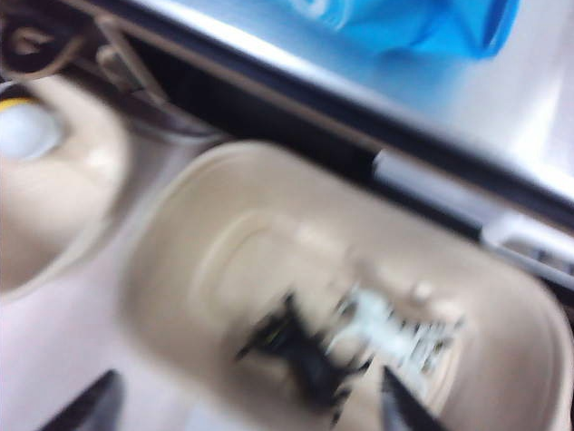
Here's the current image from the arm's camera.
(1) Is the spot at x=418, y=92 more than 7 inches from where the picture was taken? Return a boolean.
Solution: false
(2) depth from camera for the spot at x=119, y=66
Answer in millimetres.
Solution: 191 millimetres
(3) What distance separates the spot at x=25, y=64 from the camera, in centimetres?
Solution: 19 centimetres
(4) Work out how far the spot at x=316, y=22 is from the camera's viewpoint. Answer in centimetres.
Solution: 12 centimetres
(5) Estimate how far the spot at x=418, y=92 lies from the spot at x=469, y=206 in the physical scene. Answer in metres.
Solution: 0.07 metres
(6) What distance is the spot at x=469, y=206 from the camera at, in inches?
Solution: 7 inches
